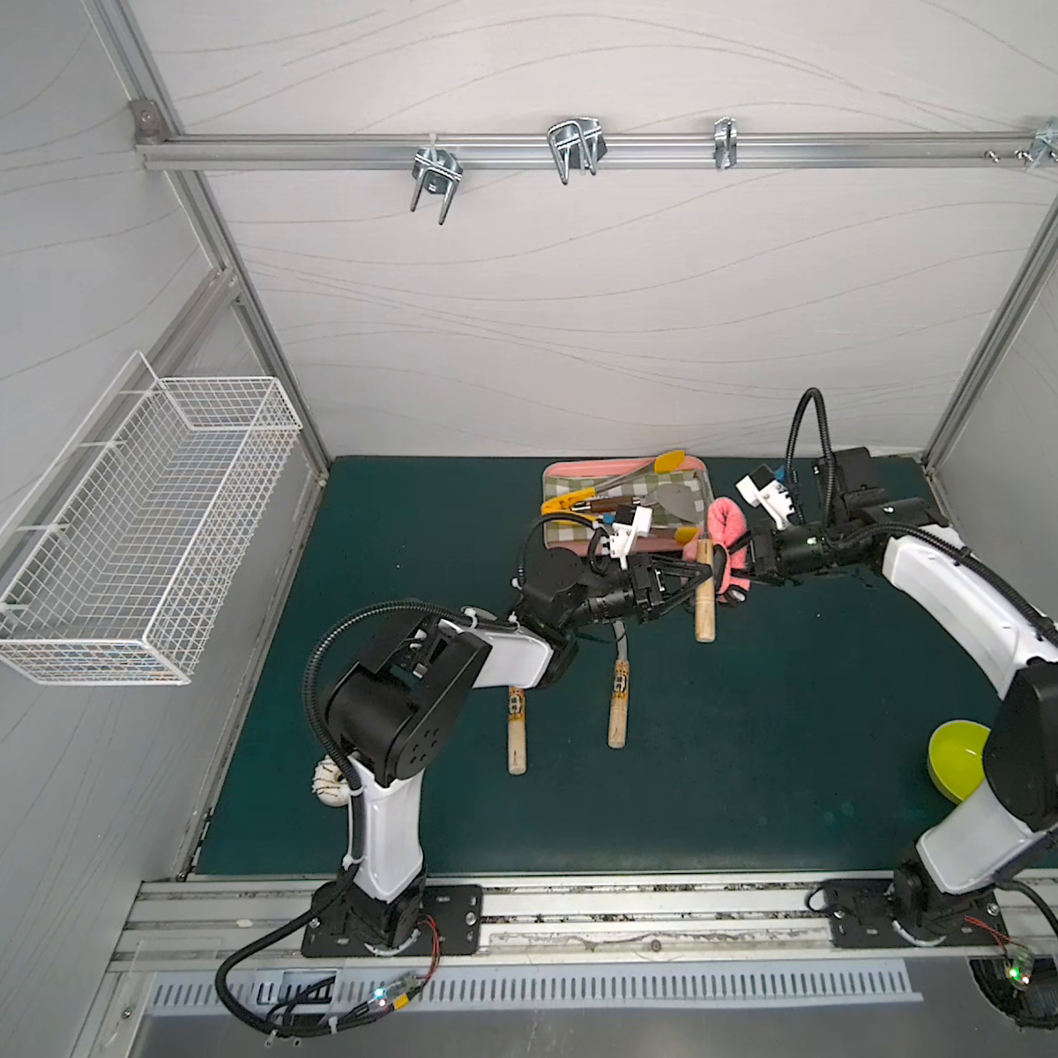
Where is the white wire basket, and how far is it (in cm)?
(120, 552), 69.9 cm
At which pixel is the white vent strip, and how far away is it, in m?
(899, 982), 0.717 m
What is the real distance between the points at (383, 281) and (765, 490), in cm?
65.5
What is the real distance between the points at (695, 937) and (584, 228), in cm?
92.9
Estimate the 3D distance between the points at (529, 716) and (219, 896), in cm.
41.9
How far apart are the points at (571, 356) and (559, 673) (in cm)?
57.7
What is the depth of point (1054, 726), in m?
0.458
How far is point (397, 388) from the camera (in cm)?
115.1
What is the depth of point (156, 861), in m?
0.797
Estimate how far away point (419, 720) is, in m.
0.504
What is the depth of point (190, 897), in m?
0.775
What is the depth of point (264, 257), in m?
0.951
